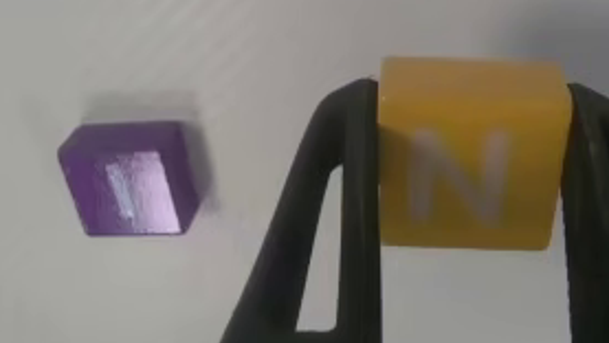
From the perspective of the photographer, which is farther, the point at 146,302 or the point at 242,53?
the point at 146,302

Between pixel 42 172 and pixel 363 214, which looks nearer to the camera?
pixel 363 214

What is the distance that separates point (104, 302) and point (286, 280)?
0.576 feet

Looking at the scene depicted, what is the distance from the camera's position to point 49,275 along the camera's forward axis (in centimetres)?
24.7

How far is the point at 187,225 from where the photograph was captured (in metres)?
0.213

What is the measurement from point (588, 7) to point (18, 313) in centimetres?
20.8

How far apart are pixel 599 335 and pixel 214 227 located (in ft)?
0.510

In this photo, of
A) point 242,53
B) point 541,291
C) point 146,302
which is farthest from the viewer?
point 146,302

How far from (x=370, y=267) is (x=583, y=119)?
0.042 metres

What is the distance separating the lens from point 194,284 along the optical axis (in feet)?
0.785

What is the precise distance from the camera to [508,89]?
11.0cm

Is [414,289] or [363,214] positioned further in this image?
[414,289]

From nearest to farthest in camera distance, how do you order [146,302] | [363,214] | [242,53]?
[363,214] → [242,53] → [146,302]

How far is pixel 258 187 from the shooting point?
0.706ft

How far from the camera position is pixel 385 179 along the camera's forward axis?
0.117 meters

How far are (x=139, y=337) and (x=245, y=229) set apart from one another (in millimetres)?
62

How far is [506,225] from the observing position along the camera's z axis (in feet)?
0.393

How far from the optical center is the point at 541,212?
0.117m

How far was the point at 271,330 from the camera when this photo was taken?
0.080m

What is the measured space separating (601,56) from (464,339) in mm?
107

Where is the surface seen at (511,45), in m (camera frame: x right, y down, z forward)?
(0.053, -0.033, 0.178)

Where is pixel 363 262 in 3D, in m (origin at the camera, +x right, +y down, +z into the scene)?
(0.007, 0.011, 0.087)

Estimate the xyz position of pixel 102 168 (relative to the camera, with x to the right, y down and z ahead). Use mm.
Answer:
(-54, -1, 203)
